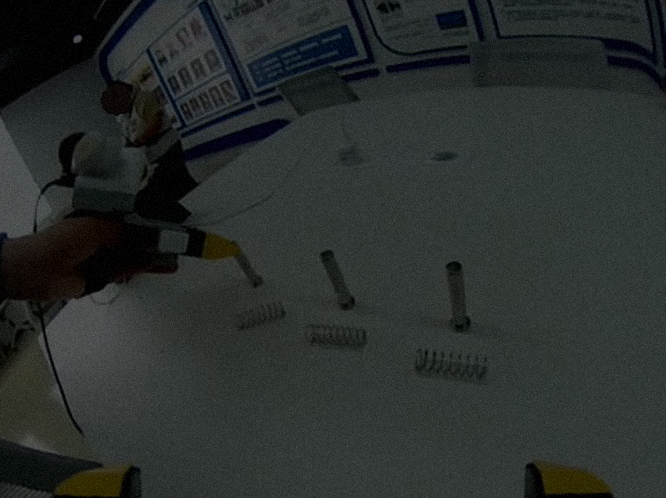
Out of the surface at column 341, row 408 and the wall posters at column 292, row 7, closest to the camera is the surface at column 341, row 408.
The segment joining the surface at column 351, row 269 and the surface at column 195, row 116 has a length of 358.2 cm.
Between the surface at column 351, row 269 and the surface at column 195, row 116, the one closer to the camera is the surface at column 351, row 269.
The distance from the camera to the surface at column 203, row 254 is 33.4 cm.
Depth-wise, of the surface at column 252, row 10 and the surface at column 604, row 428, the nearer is the surface at column 604, row 428.
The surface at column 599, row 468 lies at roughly 12.8 cm from the camera.
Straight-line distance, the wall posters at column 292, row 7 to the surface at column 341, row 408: 267.4 cm.
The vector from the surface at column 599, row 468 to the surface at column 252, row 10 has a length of 300.8 cm.
